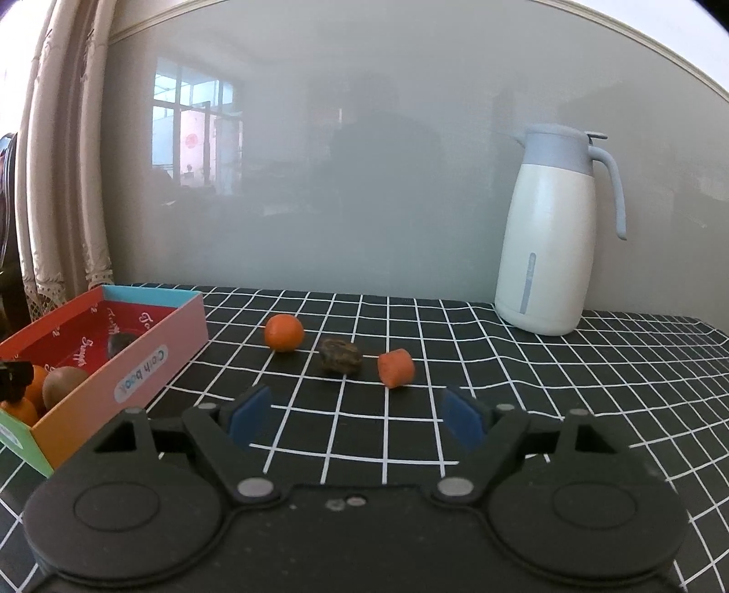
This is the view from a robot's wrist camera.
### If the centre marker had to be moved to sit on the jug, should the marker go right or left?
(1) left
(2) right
2

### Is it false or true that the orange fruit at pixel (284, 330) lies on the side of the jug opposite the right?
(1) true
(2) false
1

